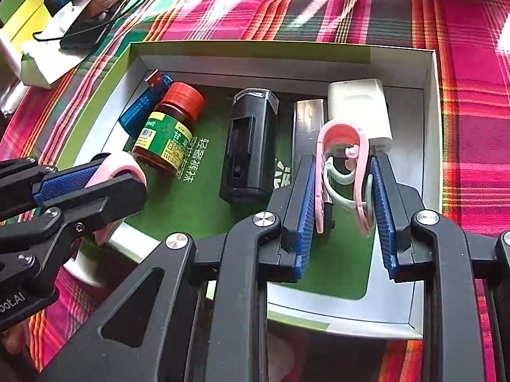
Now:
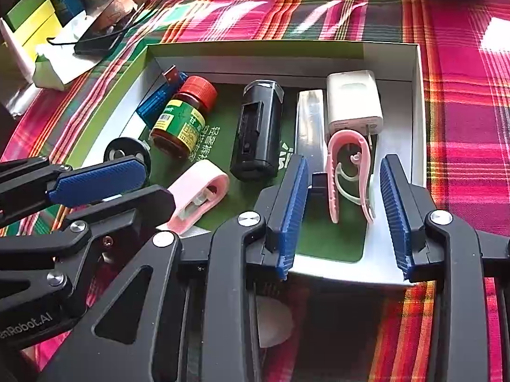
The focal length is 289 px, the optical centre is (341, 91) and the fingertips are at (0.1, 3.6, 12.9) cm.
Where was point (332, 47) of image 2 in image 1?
[335, 51]
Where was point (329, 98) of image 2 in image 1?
[331, 110]
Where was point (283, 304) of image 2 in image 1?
[284, 341]
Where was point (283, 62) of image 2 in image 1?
[279, 64]
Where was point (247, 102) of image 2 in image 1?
[237, 116]
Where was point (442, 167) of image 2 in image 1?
[456, 193]
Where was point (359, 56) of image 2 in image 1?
[365, 61]
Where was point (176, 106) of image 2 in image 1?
[159, 120]
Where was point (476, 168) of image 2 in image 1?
[491, 194]
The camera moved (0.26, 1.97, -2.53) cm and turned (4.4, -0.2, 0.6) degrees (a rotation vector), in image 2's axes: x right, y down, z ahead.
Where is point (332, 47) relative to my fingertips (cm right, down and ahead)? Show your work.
Match in image 1: (335, 51)
Lens distortion: small
With the camera's turn undone = (335, 51) rotated by (-4.4, 0.2, -0.6) degrees = (336, 73)
Disparity in y = 73 - 47 = 26 px
Pixels from centre = 73 - 91 = -18 px
Depth = (focal length * move down - pixels from centre * move ahead) / disparity = (289 * 1.97 - (-18) * (-2.53)) / 26 = (569.33 - 45.54) / 26 = 523.79 / 26 = 20.1 cm
Right of the camera = (x - centre x) * depth / focal length = (332 - 341) * 20.1 / 289 = -0.6 cm
Down from the camera = (y - centre y) * depth / focal length = (47 - 91) * 20.1 / 289 = -3.1 cm
Offset = (right, down, depth) - fingertips = (-0.6, -3.1, 20.1) - (0.1, 3.6, 12.9) = (-0.7, -6.7, 7.2) cm
If I closed now, would that point be between the fingertips? no
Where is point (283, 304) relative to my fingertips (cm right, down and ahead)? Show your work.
Match in image 1: (284, 341)
Lens distortion: too large to triangulate
Estimated depth: about 10.7 cm
Right of the camera: about -2.7 cm
Down from the camera: about 10.1 cm
Offset = (right, down, depth) - fingertips = (-2.7, 10.1, 10.7) - (0.1, 3.6, 12.9) = (-2.8, 6.5, -2.2) cm
If I closed now, would that point be between the fingertips? no
